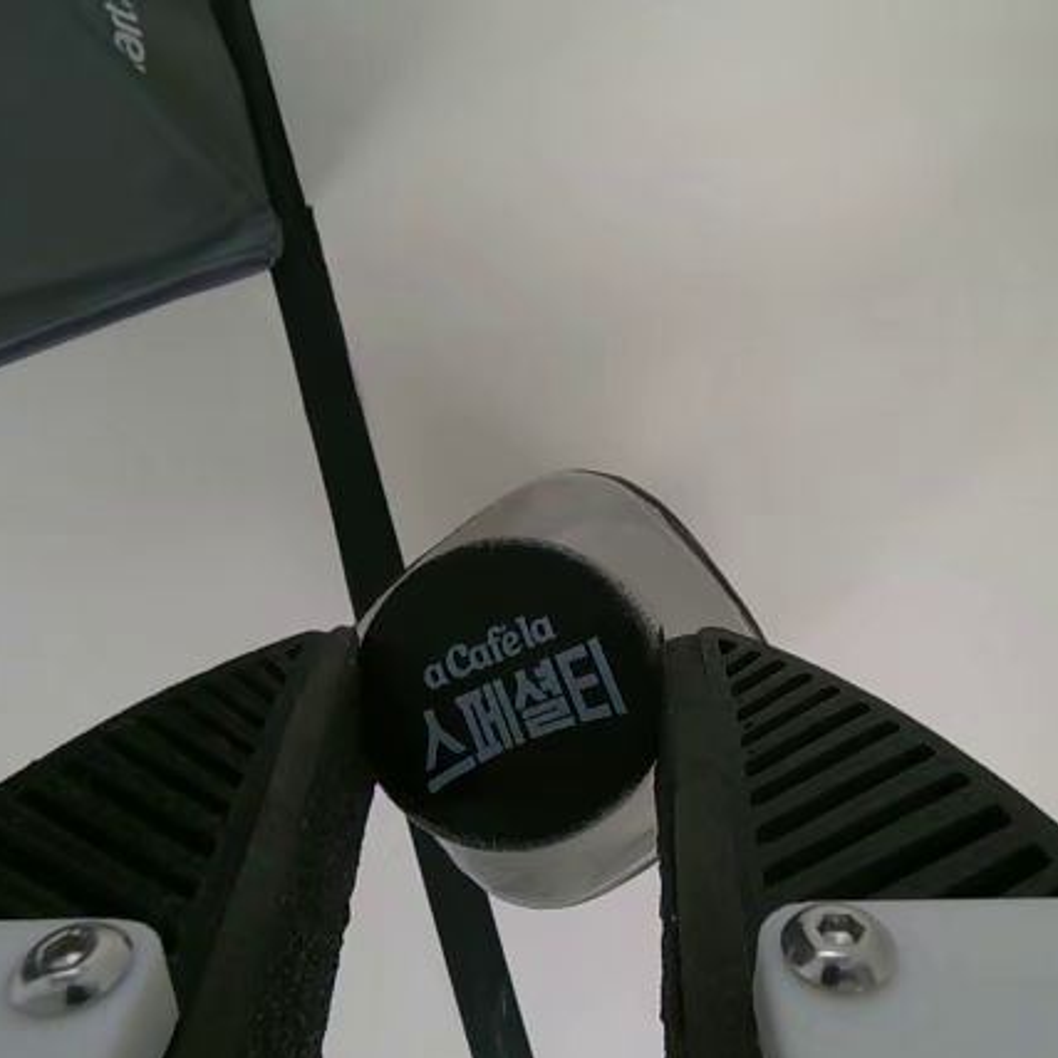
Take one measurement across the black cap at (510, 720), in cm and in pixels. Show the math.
Actual size ~ 3.6 cm
Edge pixels: (510, 541), (510, 848)
Apparent size = 848 - 541 = 307 px
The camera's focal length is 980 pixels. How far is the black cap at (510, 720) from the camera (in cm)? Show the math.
Depth = focal length * actual size / apparent size = 980 * 3.6 / 307 = 11.5 cm
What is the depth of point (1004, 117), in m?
0.319
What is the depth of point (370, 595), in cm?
31.7
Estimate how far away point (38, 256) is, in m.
0.295
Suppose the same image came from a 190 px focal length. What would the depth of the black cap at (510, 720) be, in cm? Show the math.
Depth = focal length * actual size / apparent size = 190 * 3.6 / 307 = 2.2 cm
